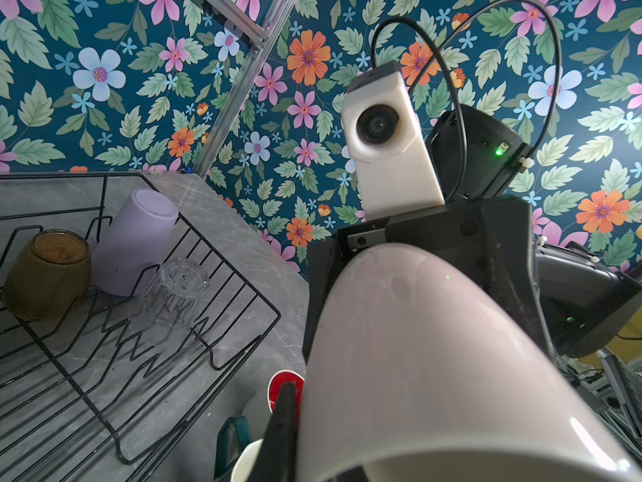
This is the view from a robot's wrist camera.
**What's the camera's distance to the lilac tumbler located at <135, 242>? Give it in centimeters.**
Roughly 33.8cm.

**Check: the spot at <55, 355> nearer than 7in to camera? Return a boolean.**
False

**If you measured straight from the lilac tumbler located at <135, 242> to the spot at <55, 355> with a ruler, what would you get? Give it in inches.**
Estimated: 5.8in.

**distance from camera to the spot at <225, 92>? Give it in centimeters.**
Somewhere near 74.8cm.

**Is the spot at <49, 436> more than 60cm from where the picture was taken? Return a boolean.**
False

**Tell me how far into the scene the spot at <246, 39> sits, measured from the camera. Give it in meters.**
0.689m.

